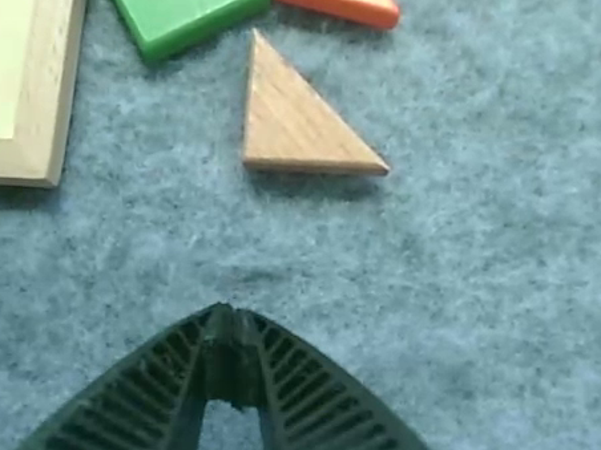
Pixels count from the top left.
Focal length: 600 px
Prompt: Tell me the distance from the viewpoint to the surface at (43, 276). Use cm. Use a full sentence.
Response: In this image, the depth of the surface at (43, 276) is roughly 14.4 centimetres.

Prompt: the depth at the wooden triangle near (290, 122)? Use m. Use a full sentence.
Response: The camera sees the wooden triangle near (290, 122) at a depth of 0.144 metres.

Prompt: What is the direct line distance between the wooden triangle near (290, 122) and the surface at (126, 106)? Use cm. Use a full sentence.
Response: The direct distance between the wooden triangle near (290, 122) and the surface at (126, 106) works out to 4.4 centimetres.

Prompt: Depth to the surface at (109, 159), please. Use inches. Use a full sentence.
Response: The range from the camera to the surface at (109, 159) is 5.9 inches.

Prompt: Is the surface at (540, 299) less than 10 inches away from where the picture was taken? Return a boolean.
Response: True

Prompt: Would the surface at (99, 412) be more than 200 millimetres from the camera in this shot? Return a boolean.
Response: False

